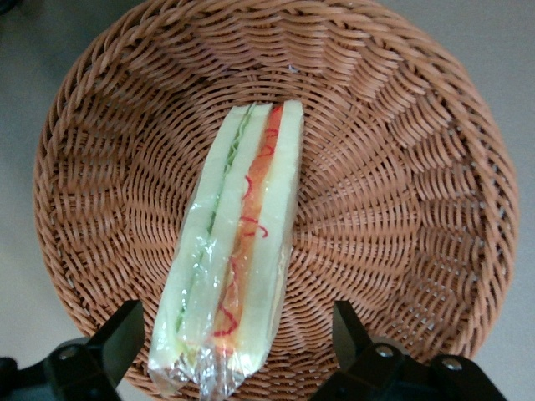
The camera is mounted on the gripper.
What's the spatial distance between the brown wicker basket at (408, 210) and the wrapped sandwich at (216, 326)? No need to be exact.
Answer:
15 centimeters or so.
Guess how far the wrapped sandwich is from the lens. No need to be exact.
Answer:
Looks like 13 centimeters.
